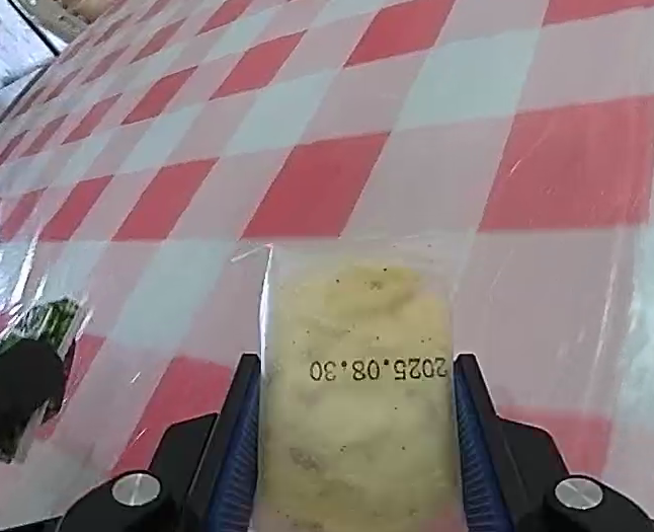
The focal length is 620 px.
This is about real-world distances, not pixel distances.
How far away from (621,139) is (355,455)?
132mm

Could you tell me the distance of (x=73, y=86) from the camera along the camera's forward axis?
0.67 m

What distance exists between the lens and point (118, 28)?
0.74 m

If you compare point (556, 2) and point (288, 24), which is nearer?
point (556, 2)

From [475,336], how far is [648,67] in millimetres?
115

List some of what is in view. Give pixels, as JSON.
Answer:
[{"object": "clear-wrapped pale biscuit", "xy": [355, 419]}]

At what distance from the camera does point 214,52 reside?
445 millimetres

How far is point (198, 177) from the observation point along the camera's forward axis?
1.052 ft

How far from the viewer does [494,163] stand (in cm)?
20.4

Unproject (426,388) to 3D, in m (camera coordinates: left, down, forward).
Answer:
(-0.019, 0.023, 0.116)

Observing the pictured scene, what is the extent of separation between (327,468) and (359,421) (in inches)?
0.43

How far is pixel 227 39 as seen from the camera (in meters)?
0.45

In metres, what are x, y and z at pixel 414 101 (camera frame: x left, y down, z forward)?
(-0.037, -0.069, 0.255)

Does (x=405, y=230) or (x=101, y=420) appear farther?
(x=101, y=420)

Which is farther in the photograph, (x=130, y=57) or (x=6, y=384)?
(x=130, y=57)

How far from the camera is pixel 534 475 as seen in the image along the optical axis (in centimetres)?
8.3

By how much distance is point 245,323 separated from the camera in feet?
0.74

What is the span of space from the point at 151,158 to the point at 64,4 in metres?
1.07
